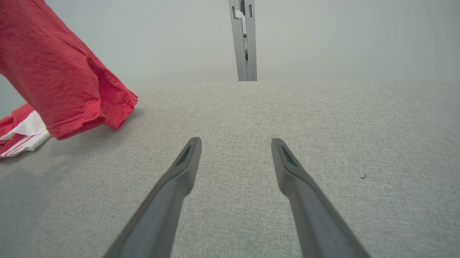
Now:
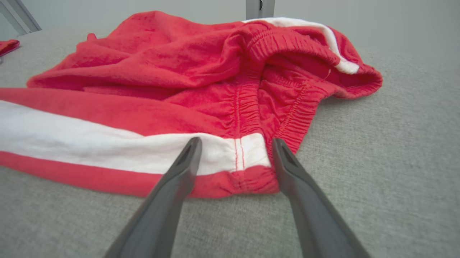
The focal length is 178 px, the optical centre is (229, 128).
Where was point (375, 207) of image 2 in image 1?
[304, 143]
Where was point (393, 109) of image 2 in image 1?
[319, 107]
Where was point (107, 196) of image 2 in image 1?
hidden
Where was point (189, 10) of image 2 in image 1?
[195, 68]
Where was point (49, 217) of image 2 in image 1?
[157, 167]
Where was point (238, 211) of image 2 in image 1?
[245, 151]
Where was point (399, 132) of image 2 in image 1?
[319, 116]
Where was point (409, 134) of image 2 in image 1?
[325, 116]
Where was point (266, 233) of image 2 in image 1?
[257, 156]
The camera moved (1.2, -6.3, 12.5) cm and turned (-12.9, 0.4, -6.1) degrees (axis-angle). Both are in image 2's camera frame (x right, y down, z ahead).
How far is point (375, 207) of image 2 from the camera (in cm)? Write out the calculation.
In image 1: (304, 143)
Lens distortion: small
With the camera's turn undone = (304, 143) rotated by (12.9, -0.4, 6.1) degrees = (303, 111)
Parallax in y = 111 - 207 = -96 px
Pixels from centre = 111 - 128 = -17 px
Depth = (focal length × move down - pixels from centre × move ahead) / parallax = (178 × (-6.3) - (-17) × 12.5) / (-96) = (-1121.4 - (-212.5)) / (-96) = -908.9 / (-96) = 9.5 cm
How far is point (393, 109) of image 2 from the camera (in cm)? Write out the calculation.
In image 1: (319, 107)
Lens distortion: too large to triangulate
Estimated depth ≈ 13.7 cm
